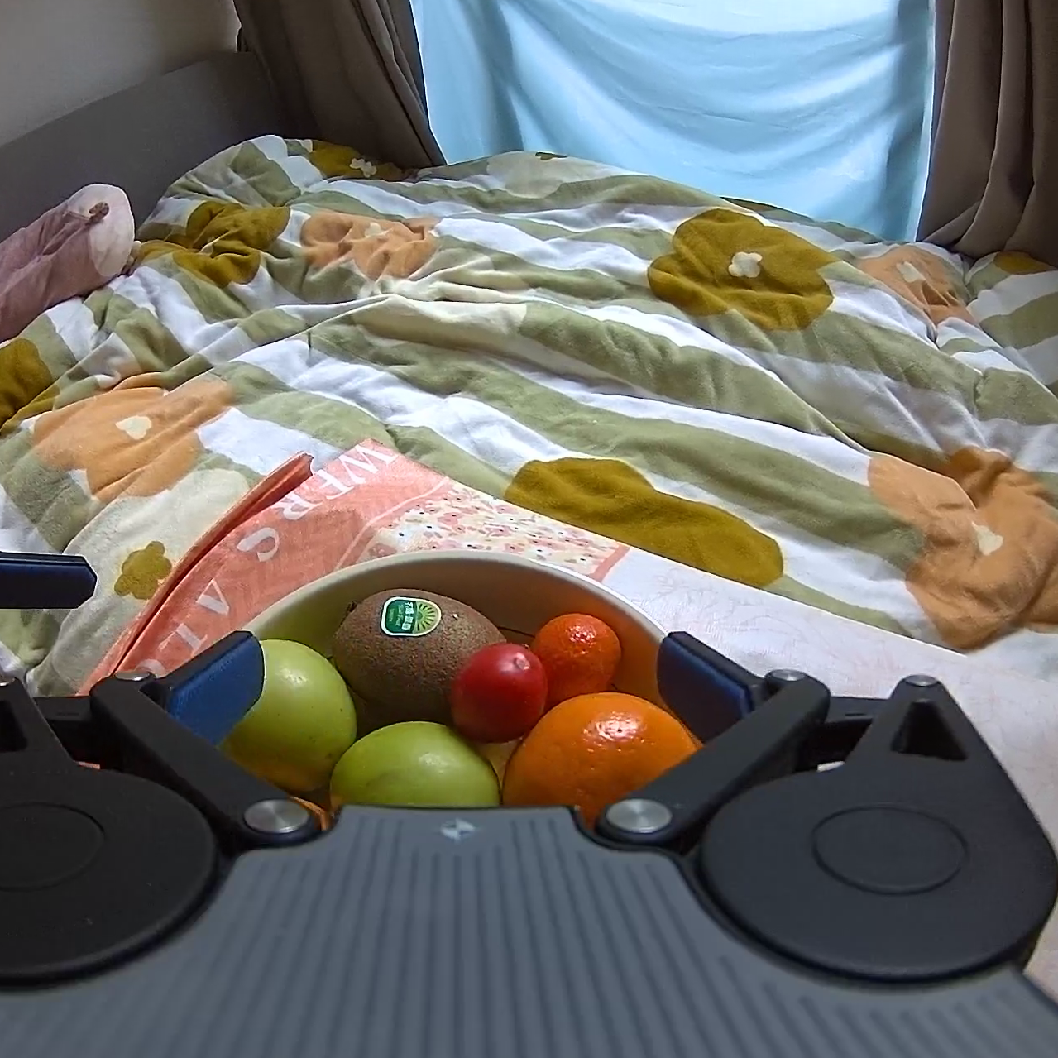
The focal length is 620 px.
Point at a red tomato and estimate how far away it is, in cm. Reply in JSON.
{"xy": [498, 697], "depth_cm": 17.9}
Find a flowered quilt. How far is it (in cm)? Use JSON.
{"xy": [843, 421], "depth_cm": 56.1}
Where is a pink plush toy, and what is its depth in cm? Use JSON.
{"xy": [80, 246], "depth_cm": 78.2}
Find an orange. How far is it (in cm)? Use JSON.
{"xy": [595, 749], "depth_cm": 15.9}
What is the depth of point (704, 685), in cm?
10.7
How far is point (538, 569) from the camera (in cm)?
23.3
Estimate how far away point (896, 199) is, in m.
0.941
